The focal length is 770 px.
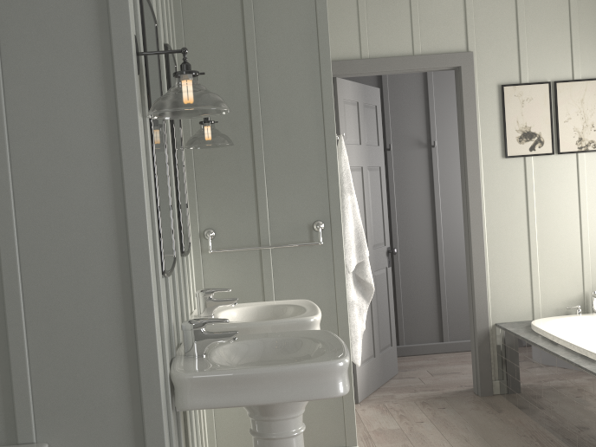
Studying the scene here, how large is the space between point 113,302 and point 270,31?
2132mm

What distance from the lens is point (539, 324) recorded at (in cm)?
466

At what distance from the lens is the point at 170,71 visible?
9.90 feet

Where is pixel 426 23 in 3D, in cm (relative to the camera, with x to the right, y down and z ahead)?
(81, -125, 486)

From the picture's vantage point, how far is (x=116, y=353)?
6.63 feet

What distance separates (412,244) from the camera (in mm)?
6238

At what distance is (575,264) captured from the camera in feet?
16.4

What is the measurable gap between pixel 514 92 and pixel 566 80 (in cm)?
34

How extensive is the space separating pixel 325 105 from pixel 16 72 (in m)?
2.03

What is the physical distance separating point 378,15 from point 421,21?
0.27 m

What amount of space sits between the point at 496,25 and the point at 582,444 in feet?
8.48

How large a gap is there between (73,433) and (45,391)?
0.44 ft

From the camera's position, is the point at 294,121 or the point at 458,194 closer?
the point at 294,121

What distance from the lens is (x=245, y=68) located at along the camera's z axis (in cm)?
377

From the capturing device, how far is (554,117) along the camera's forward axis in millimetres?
4949

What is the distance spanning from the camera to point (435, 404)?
15.9 feet

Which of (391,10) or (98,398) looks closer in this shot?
(98,398)

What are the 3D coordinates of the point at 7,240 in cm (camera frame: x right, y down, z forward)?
(-76, 4, 198)

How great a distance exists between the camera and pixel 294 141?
3.80 metres

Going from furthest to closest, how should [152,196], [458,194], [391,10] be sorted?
[458,194] > [391,10] > [152,196]

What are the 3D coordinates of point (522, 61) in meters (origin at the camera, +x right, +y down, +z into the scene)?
(1.42, -1.02, 4.91)

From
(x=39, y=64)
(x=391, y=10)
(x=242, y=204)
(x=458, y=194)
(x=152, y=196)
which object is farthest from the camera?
(x=458, y=194)

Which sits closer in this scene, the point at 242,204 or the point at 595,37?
the point at 242,204
